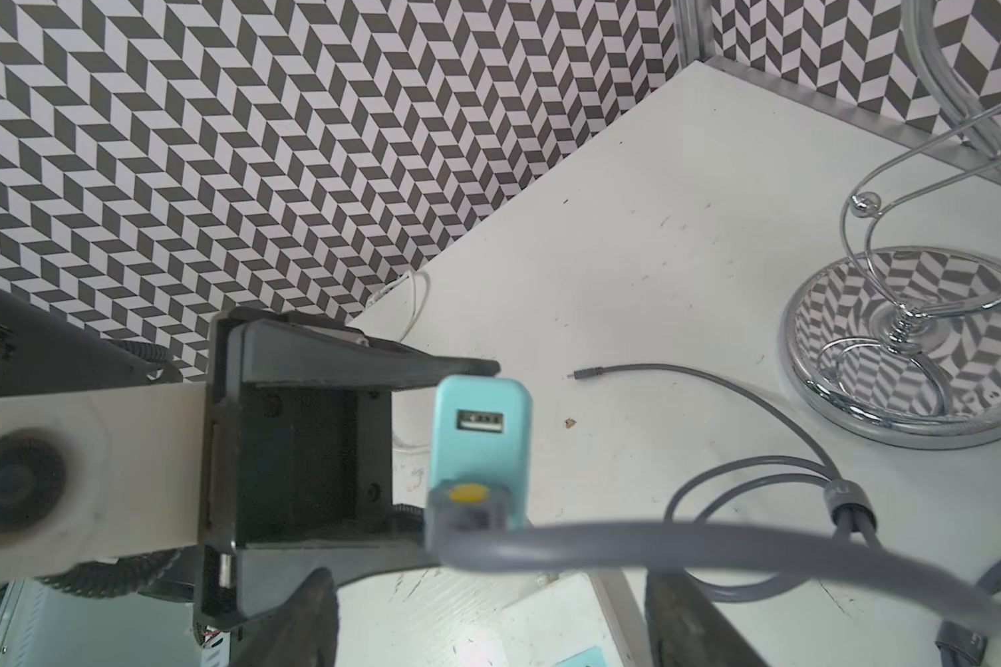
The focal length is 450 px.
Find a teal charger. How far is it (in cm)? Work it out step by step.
Position in the image: (483, 406)
Opposite edges: (432, 448), (528, 455)
Size in the image = √((528 − 432)² + (455 − 448)²) = 96 px
True size ≈ 2.4 cm
Depth = focal length × true size ÷ size in the image = 450 × 2.4 ÷ 96 = 11.2 cm
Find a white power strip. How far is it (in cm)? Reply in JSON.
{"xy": [589, 622], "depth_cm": 7.5}
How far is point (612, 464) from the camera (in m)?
0.373
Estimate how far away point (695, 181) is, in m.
0.492
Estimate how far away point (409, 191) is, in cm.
61.9
